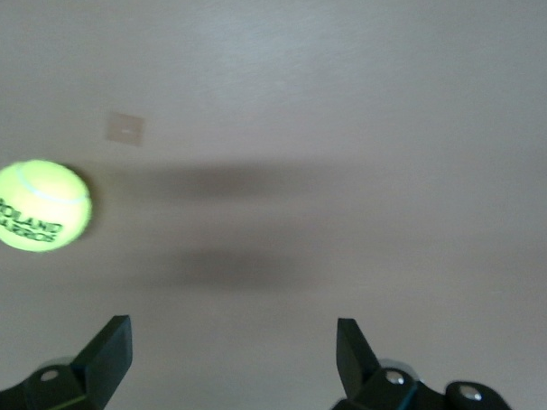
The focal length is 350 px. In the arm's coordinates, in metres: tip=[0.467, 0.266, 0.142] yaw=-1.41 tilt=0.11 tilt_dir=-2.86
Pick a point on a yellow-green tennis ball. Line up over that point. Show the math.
Yellow-green tennis ball: at (36, 203)
Where the gripper would land: (244, 232)
Error right in the image: about -0.140 m
Error up in the image: about 0.041 m
Image right, in the arm's axes = (cos(yaw), sin(yaw)) = (cos(-1.41), sin(-1.41)) = (0.160, -0.987)
Image up, in the arm's axes = (-sin(yaw), cos(yaw)) = (0.987, 0.160)
Move = error right * image right + error up * image up = -0.140 * (0.160, -0.987) + 0.041 * (0.987, 0.160) = (0.018, 0.145) m
Target = tip + move = (0.467, 0.266) + (0.018, 0.145) = (0.485, 0.411) m
Length of the move = sqrt(0.018^2 + 0.145^2) = 0.146 m
Lined up before the move (within 0.02 m)? 0.146 >= 0.02, so no
